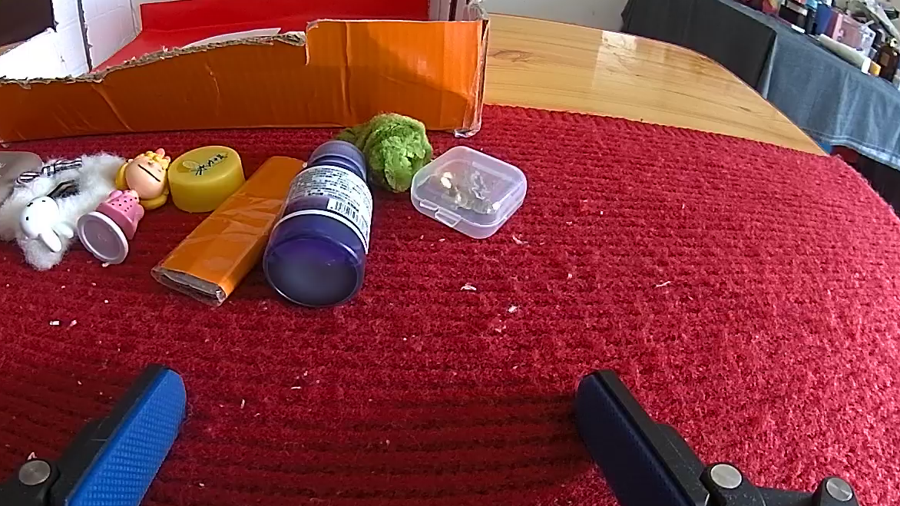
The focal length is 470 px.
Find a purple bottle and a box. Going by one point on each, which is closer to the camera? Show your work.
Purple bottle: at (319, 238), depth ≈ 12.6 cm
Box: at (332, 51), depth ≈ 19.0 cm
Depths: 12.6 < 19.0
Answer: purple bottle
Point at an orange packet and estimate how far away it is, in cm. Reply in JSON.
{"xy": [226, 245], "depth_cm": 14.2}
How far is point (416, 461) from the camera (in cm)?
10.3
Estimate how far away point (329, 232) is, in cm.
12.7
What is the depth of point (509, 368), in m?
0.124
